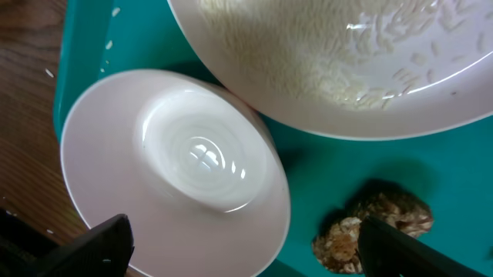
| TCP advance needed to reach the white bowl at 170,158 | 7 cm |
| the white bowl at 170,158 lateral side relative to the gripper | left |
